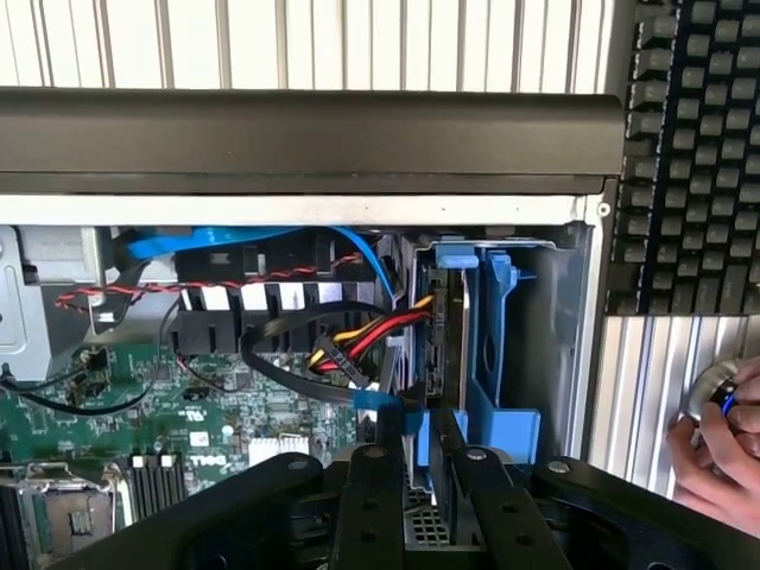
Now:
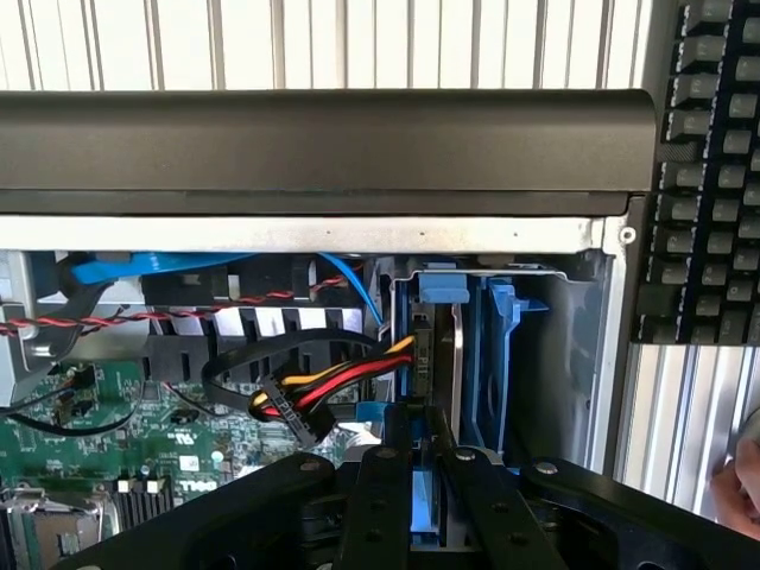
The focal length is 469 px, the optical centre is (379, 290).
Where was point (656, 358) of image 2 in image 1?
[619, 327]
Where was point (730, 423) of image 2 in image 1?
[682, 383]
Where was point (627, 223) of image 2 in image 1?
[603, 200]
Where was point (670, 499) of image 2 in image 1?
[633, 453]
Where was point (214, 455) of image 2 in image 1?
[224, 430]
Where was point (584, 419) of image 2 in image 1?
[569, 365]
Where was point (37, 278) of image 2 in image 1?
[104, 252]
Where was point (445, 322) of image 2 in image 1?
[456, 285]
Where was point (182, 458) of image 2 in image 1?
[192, 435]
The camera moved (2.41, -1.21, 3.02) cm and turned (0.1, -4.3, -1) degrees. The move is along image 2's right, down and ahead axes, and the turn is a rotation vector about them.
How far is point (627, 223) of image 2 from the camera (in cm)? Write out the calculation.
Same point in image 1: (603, 200)
Lens distortion: small
Without the rotation = (603, 200) rotated by (-0.1, 4.3, 1) degrees = (649, 202)
Parallax in x = 649 - 627 = 22 px
Pixels from centre = 649 - 379 = 270 px
Depth = (focal length × move right - pixels from centre × move ahead) / parallax = (469 × 2.41 - 270 × 3.02) / 22 = (1130.29 - 815.4) / 22 = 314.89 / 22 = 14.3 cm
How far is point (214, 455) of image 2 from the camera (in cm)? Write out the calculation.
Same point in image 1: (224, 430)
Lens distortion: small
Without the rotation = (224, 430) rotated by (-0.1, 4.3, 1) degrees = (260, 425)
Parallax in x = 260 - 214 = 46 px
Pixels from centre = 260 - 379 = -119 px
Depth = (focal length × move right - pixels from centre × move ahead) / parallax = (469 × 2.41 - (-119) × 3.02) / 46 = (1130.29 - (-359.38)) / 46 = 1489.67 / 46 = 32.4 cm
